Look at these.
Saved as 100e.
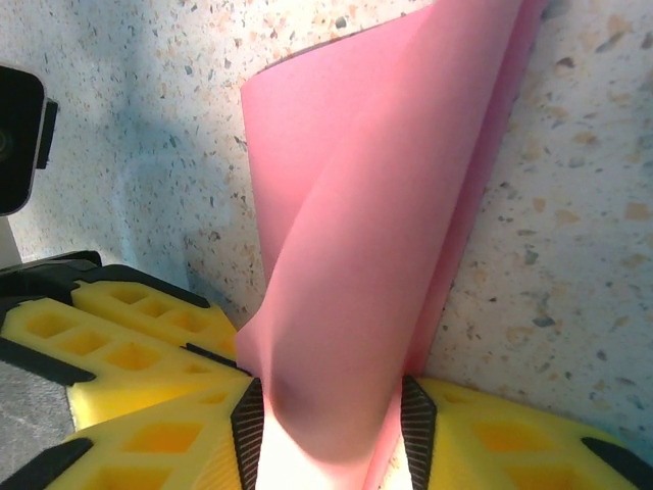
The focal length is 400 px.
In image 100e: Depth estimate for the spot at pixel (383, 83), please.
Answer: Maybe 8.0 cm.
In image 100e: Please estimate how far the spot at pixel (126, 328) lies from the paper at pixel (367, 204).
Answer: That's roughly 7.2 cm.
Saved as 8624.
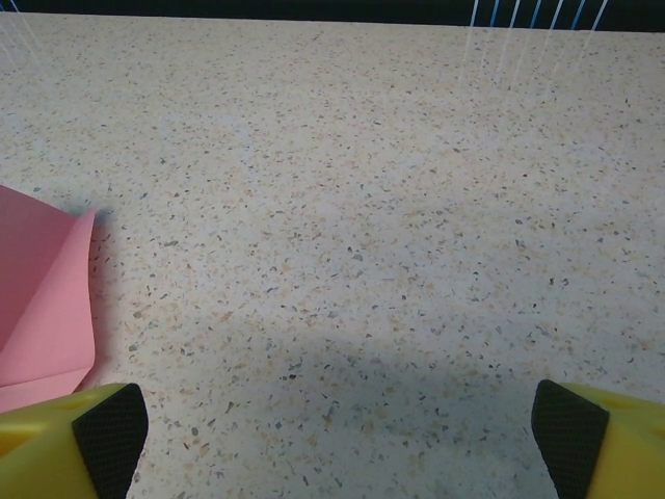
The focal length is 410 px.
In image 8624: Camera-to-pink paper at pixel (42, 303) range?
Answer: About 19.9 cm from the camera.
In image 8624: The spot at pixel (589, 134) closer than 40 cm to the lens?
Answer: yes
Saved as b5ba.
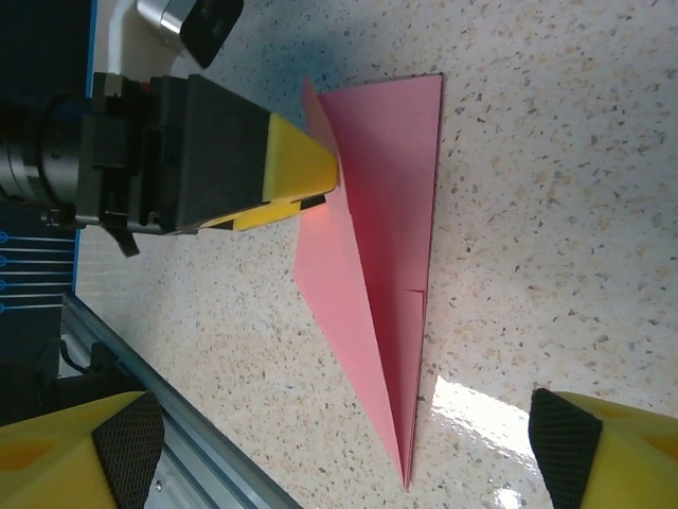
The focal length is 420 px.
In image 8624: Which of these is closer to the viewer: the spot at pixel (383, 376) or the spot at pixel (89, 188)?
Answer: Pretty sure it's the spot at pixel (383, 376).
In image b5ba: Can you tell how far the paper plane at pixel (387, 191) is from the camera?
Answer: Around 20.8 cm.
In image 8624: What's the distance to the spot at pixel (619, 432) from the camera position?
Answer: 6.7 cm or so.
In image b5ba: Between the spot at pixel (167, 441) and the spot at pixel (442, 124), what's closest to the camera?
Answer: It's the spot at pixel (442, 124).
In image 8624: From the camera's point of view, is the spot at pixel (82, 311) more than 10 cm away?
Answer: yes
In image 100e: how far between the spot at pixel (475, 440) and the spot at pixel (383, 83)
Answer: Looks like 6.7 cm.
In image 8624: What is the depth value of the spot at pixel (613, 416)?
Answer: 7.1 cm from the camera.
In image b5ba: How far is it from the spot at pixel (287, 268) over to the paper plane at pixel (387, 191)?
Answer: I get 8.9 cm.
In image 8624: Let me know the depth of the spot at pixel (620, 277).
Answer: 19.6 cm or so.
